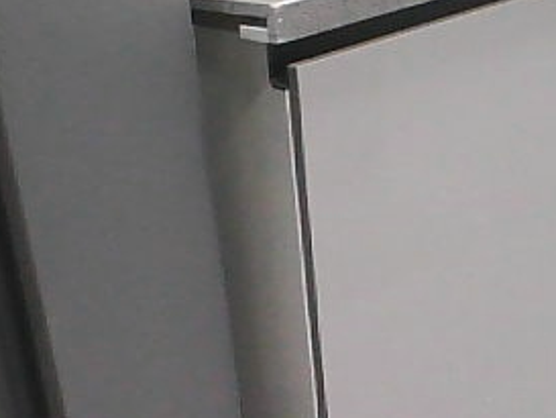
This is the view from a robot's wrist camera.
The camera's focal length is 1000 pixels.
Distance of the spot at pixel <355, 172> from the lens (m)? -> 1.24
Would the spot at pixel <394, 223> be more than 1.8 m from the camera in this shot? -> no
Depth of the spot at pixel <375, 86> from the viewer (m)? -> 1.22
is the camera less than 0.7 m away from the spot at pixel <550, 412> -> no
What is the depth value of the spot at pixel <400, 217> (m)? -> 1.30
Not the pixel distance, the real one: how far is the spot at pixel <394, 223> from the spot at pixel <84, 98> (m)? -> 0.55
